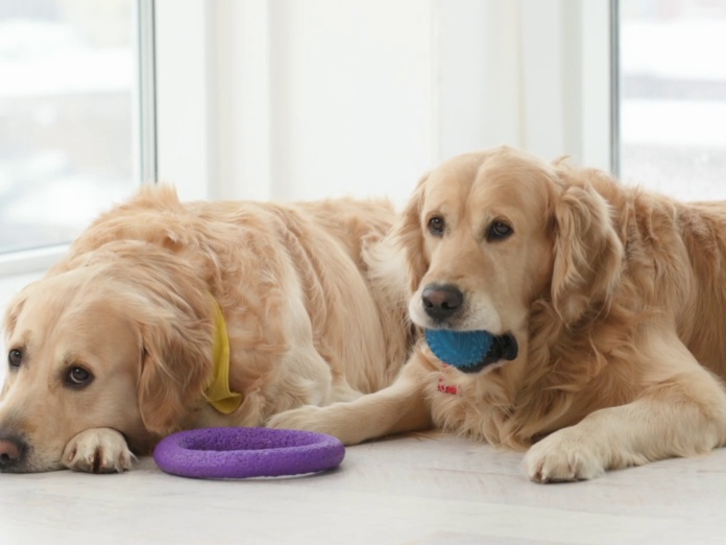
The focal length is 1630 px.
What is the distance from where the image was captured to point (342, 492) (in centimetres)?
267

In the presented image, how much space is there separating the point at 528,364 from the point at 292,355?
0.44m

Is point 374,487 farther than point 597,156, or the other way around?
point 597,156

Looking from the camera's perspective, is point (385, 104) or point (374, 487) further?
point (385, 104)

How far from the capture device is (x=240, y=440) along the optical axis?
2.87 metres

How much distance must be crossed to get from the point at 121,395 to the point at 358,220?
0.93 meters

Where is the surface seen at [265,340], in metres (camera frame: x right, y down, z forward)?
(-0.18, 0.13, 3.03)

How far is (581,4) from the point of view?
6172mm

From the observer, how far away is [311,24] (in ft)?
19.2

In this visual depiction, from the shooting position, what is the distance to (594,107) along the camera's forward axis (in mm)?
6251

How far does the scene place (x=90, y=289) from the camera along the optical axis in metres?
2.88

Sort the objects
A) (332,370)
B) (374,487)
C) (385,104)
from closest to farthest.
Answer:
(374,487), (332,370), (385,104)

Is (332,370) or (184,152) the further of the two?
(184,152)

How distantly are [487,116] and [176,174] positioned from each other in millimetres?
1172

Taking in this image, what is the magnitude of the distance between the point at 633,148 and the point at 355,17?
1.32m

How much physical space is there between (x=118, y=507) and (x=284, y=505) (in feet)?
0.86

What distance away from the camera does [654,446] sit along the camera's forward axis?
9.29 feet

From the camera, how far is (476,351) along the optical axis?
2904 mm

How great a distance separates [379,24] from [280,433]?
3.08 m

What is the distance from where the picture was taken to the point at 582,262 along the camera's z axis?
292cm

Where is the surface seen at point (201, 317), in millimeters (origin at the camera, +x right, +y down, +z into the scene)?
(-293, 83, 2971)

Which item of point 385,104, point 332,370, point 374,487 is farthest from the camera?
point 385,104

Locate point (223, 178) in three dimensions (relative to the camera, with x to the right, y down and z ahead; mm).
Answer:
(-517, -351, 6062)
